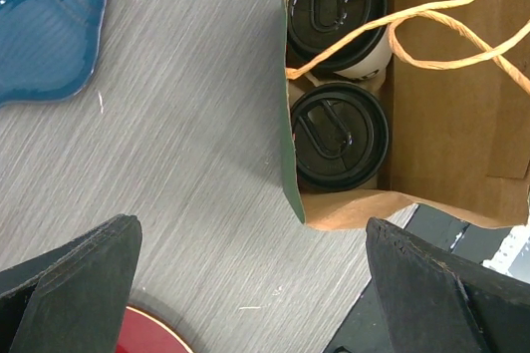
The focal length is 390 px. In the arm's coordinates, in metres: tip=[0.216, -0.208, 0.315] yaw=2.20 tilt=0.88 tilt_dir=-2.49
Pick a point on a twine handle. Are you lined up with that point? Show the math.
Twine handle: pixel (294, 75)
Spot straight below the gripper: (260, 191)
Error right in the picture: about 0.019 m
Error up in the picture: about 0.065 m
Picture right, in the arm's axes = (cos(yaw), sin(yaw)) = (cos(2.20), sin(2.20)) = (-0.589, 0.808)
Picture up, in the arm's axes = (-sin(yaw), cos(yaw)) = (-0.808, -0.589)
Move = error right * picture right + error up * picture up = 0.019 * (-0.589, 0.808) + 0.065 * (-0.808, -0.589) = (-0.064, -0.023) m
Goal = tip + move = (0.216, -0.208) + (-0.064, -0.023) = (0.152, -0.231) m
Distance to move = sqrt((-0.064)^2 + (-0.023)^2) = 0.068 m
Lined up (within 0.02 m)? 0.068 >= 0.02, so no
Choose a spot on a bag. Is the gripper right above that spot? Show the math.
Bag: pixel (469, 127)
Spot straight below the gripper: (260, 191)
Error right in the picture: about 0.141 m
Error up in the picture: about 0.049 m
Picture right, in the arm's axes = (cos(yaw), sin(yaw)) = (cos(2.20), sin(2.20)) = (-0.589, 0.808)
Picture up, in the arm's axes = (-sin(yaw), cos(yaw)) = (-0.808, -0.589)
Move = error right * picture right + error up * picture up = 0.141 * (-0.589, 0.808) + 0.049 * (-0.808, -0.589) = (-0.123, 0.085) m
Goal = tip + move = (0.216, -0.208) + (-0.123, 0.085) = (0.093, -0.123) m
Distance to move = sqrt((-0.123)^2 + 0.085^2) = 0.150 m
Lined up (within 0.02 m)? 0.150 >= 0.02, so no
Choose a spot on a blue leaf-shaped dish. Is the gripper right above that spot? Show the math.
Blue leaf-shaped dish: pixel (24, 38)
Spot straight below the gripper: (260, 191)
Error right in the picture: about -0.263 m
Error up in the picture: about 0.170 m
Picture right, in the arm's axes = (cos(yaw), sin(yaw)) = (cos(2.20), sin(2.20)) = (-0.589, 0.808)
Picture up, in the arm's axes = (-sin(yaw), cos(yaw)) = (-0.808, -0.589)
Move = error right * picture right + error up * picture up = -0.263 * (-0.589, 0.808) + 0.170 * (-0.808, -0.589) = (0.018, -0.313) m
Goal = tip + move = (0.216, -0.208) + (0.018, -0.313) = (0.234, -0.521) m
Distance to move = sqrt(0.018^2 + (-0.313)^2) = 0.314 m
Lined up (within 0.02 m)? 0.314 >= 0.02, so no
